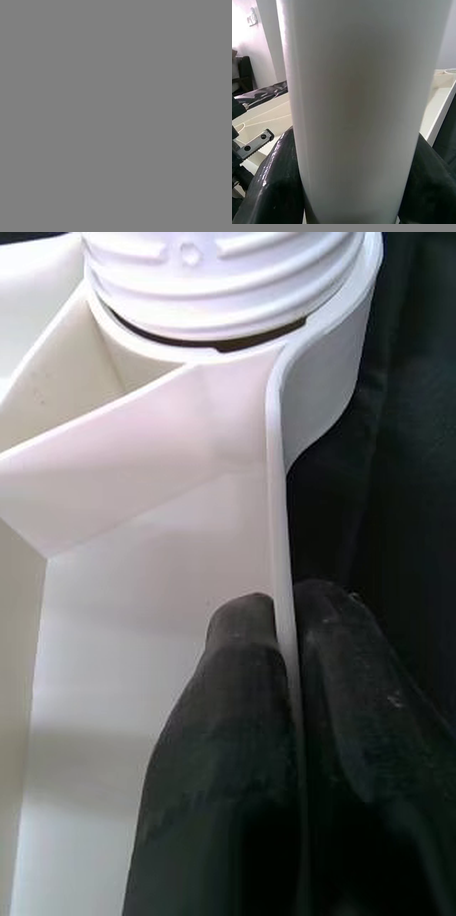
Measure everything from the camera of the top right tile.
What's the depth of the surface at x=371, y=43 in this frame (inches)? About 2 inches
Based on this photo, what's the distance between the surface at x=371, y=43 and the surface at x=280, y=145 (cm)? About 4 centimeters
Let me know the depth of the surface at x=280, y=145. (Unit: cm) About 6 centimeters
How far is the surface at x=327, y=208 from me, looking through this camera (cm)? About 6 centimeters
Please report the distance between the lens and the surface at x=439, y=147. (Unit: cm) About 27 centimeters
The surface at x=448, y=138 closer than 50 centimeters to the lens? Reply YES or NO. YES
